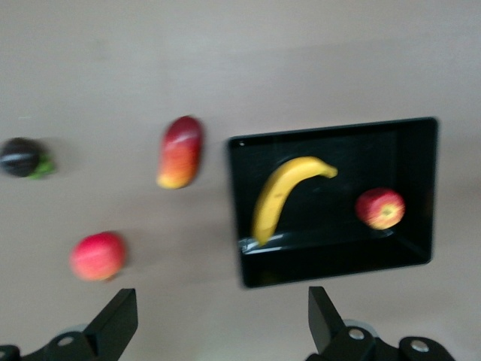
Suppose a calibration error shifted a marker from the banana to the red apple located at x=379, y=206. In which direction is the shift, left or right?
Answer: right
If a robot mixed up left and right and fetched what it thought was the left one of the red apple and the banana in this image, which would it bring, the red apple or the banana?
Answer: the red apple
